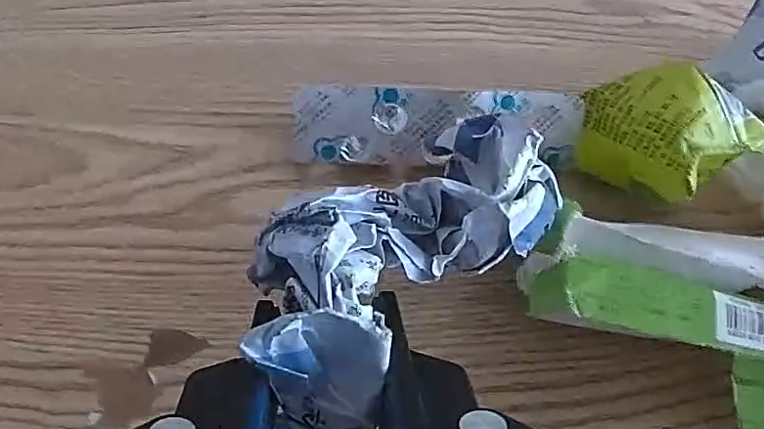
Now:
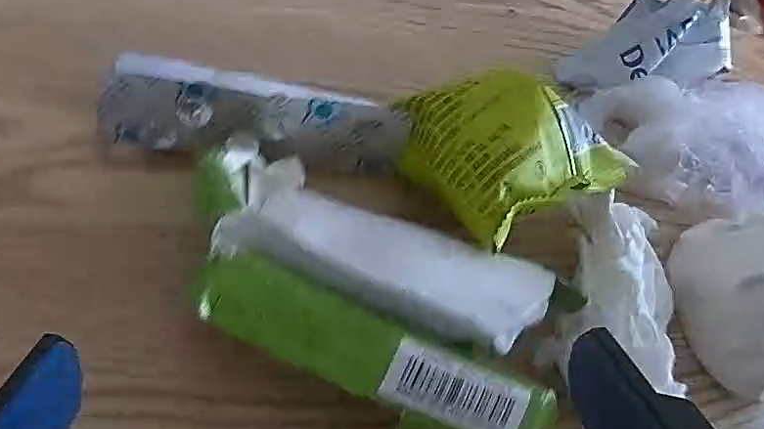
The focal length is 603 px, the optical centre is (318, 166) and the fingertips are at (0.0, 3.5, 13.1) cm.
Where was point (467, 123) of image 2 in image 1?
[639, 100]
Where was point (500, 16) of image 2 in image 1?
[636, 26]
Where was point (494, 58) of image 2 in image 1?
[641, 62]
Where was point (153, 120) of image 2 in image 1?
[352, 131]
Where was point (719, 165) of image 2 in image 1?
out of view
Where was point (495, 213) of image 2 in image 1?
[682, 165]
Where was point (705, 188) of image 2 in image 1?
out of view
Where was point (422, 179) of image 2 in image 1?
[602, 159]
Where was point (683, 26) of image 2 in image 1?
out of view
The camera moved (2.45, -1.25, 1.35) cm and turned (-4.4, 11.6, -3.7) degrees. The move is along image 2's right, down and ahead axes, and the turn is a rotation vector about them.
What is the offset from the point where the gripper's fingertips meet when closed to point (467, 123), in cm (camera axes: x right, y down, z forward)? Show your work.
In image 1: (639, 100)
Lens distortion: too large to triangulate
Depth by eye ≈ 19.8 cm
Right of the camera = (x - centre x) · depth / focal length = (467 - 318) · 19.8 / 603 = 4.9 cm
Down from the camera = (y - centre y) · depth / focal length = (123 - 166) · 19.8 / 603 = -1.4 cm
From the fingertips = (right, down, depth) - fingertips = (4.9, -1.4, 19.8) - (0.0, 3.5, 13.1) = (4.9, -4.9, 6.7) cm
Between the fingers? no
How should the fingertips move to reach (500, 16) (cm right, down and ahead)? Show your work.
In image 1: (636, 26)
Lens distortion: too large to triangulate
Depth by eye ≈ 33.2 cm
Right of the camera ≈ 10.6 cm
Down from the camera ≈ -8.8 cm
From the fingertips = (right, down, depth) - fingertips = (10.6, -8.8, 33.2) - (0.0, 3.5, 13.1) = (10.6, -12.3, 20.1) cm
Between the fingers? no
